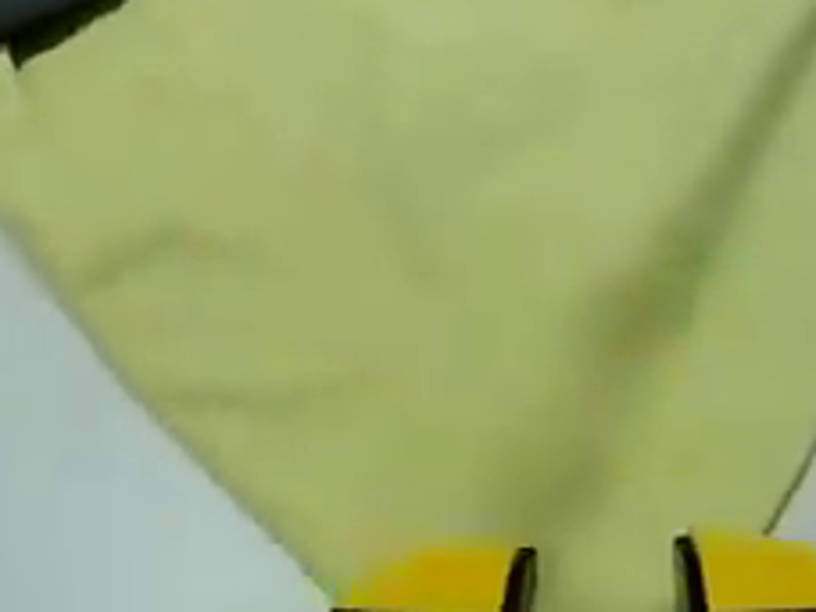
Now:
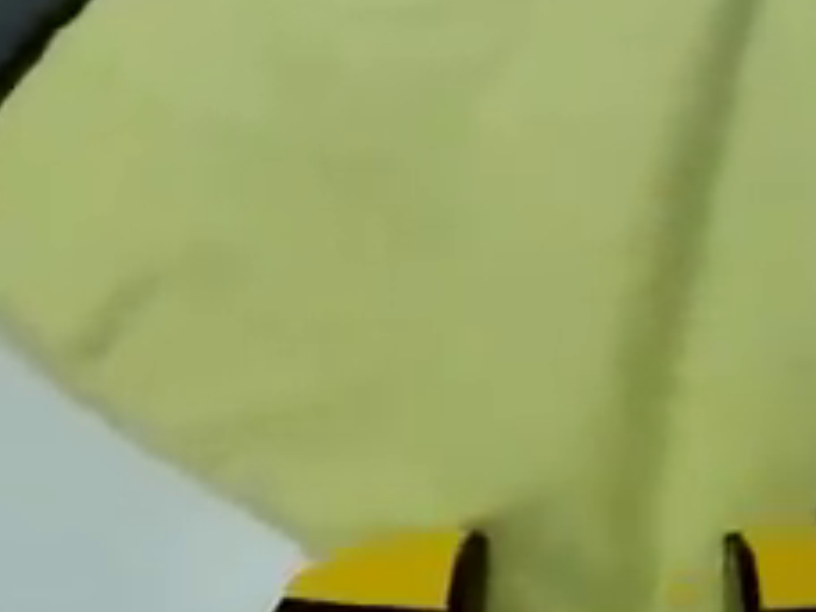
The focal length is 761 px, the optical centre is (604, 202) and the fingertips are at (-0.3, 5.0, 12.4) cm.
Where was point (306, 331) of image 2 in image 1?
[304, 328]
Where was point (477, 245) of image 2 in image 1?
[475, 289]
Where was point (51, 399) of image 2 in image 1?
[49, 318]
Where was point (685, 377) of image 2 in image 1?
[632, 444]
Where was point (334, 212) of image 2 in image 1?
[355, 229]
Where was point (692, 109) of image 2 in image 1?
[691, 217]
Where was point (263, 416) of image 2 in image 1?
[245, 394]
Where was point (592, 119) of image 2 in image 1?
[604, 204]
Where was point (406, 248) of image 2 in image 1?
[411, 277]
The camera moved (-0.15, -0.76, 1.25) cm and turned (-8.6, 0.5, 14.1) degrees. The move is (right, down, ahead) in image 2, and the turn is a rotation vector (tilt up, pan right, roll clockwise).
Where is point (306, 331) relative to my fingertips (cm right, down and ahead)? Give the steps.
In image 1: (304, 328)
Lens distortion: too large to triangulate
Estimated depth: about 14.0 cm
Right of the camera: about -5.9 cm
Down from the camera: about 2.5 cm
From the fingertips = (right, down, depth) - fingertips = (-5.9, 2.5, 14.0) - (-0.3, 5.0, 12.4) = (-5.6, -2.5, 1.6) cm
If I closed now, would that point be between the fingertips? no
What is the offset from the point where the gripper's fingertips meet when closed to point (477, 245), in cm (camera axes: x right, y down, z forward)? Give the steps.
In image 1: (475, 289)
Lens distortion: small
Corrected for the turn = (475, 289) rotated by (8.6, -0.5, -14.1) degrees = (480, 205)
Disparity in y = 205 - 245 = -40 px
Pixels from centre = 205 - 202 = 3 px
Depth = (focal length * move down - pixels from centre * move ahead) / disparity = (761 * (-0.76) - 3 * 1.25) / (-40) = (-578.36 - 3.75) / (-40) = -582.11 / (-40) = 14.6 cm
Right of the camera = (x - centre x) * depth / focal length = (477 - 604) * 14.6 / 761 = -2.4 cm
Down from the camera = (y - centre y) * depth / focal length = (245 - 202) * 14.6 / 761 = 0.8 cm
From the fingertips = (right, down, depth) - fingertips = (-2.4, 0.8, 14.6) - (-0.3, 5.0, 12.4) = (-2.1, -4.2, 2.2) cm
If I closed now, would that point be between the fingertips? no
